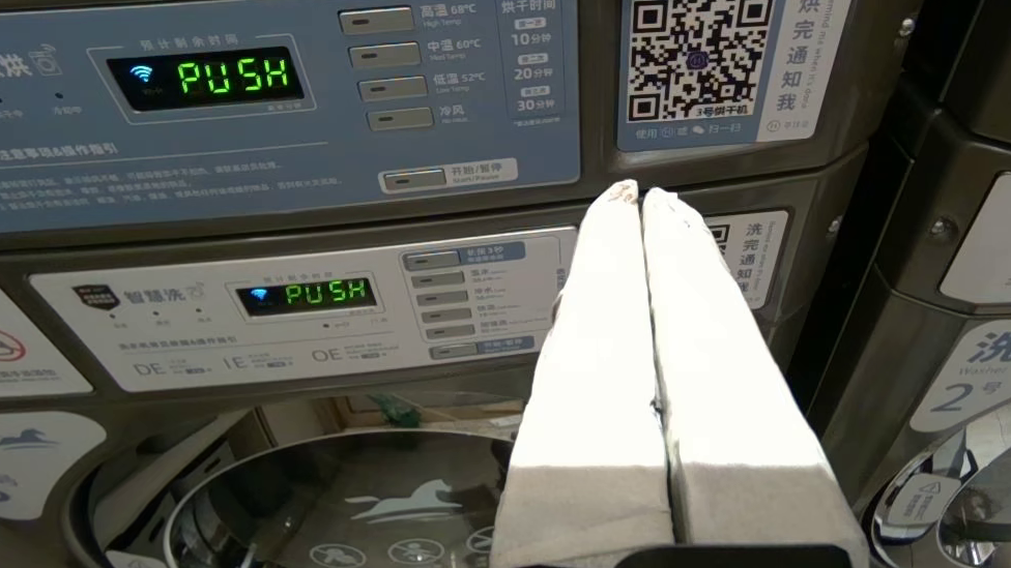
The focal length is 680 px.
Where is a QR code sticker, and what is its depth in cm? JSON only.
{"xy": [698, 38], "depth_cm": 30.3}
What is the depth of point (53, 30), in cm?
25.9
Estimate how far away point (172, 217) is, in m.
0.329
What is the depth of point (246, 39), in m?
0.268
